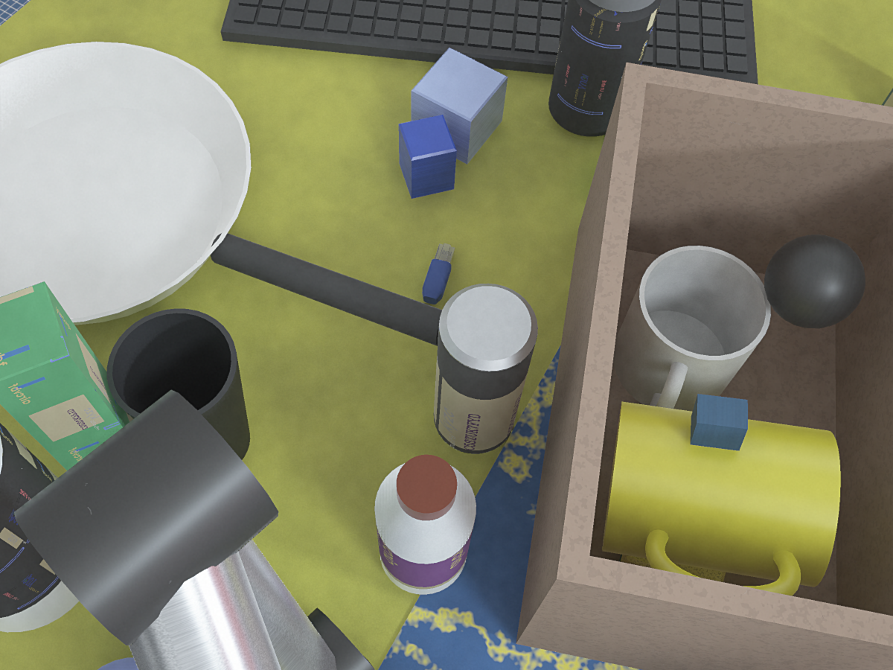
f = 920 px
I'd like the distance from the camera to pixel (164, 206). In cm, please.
67.4 centimetres.
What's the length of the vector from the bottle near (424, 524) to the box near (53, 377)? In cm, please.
19.0 centimetres.
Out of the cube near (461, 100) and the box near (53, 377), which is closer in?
The box.
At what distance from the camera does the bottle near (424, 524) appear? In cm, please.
46.2 centimetres.
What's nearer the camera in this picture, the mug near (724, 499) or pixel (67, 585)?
Pixel (67, 585).
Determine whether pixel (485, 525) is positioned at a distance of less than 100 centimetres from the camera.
Yes.
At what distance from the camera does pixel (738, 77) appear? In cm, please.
73.8 centimetres.
